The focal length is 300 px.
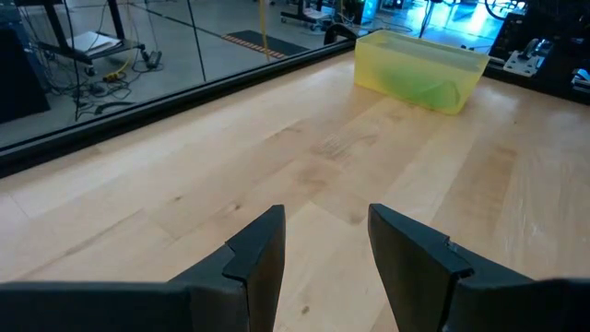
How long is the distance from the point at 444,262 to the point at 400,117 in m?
0.38

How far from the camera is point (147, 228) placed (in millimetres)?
224

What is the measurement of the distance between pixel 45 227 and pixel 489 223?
35.6cm

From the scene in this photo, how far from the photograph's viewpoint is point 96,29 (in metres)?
2.78

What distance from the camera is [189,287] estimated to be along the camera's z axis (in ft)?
0.12

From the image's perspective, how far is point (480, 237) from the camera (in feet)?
0.81

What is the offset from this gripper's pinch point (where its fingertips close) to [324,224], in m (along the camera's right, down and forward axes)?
(0.011, 0.026, 0.134)

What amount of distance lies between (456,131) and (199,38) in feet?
11.40

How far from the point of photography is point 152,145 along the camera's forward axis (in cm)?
30.8

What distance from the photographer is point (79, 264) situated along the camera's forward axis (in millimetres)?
196

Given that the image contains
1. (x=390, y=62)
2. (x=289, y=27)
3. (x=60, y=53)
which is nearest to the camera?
(x=390, y=62)

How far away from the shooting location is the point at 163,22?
12.186ft

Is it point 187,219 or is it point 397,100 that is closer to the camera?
point 187,219

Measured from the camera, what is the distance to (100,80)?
230.3 cm

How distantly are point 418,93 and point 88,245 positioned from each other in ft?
1.42

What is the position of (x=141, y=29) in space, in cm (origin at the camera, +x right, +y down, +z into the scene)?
(-171.6, -153.9, 325.4)

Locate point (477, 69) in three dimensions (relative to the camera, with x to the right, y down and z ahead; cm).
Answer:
(27.3, -15.1, 44.8)

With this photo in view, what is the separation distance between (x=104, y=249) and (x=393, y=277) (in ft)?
0.67

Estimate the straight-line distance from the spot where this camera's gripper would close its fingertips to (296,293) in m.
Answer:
0.10

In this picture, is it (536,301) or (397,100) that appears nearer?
(536,301)

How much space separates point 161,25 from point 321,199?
418.0cm

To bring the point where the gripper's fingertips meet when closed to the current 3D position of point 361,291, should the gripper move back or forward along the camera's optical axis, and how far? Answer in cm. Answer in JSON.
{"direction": "forward", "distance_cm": 8.9}

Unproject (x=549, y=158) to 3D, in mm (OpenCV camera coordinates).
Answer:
(310, -13, 363)

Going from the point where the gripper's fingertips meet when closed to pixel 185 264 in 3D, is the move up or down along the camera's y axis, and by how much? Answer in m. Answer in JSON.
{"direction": "down", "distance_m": 0.046}

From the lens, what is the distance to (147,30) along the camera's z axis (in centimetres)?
328.6

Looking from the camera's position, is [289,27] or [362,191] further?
[289,27]

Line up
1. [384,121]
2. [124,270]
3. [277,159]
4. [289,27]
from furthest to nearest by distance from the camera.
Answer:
[289,27] → [384,121] → [277,159] → [124,270]
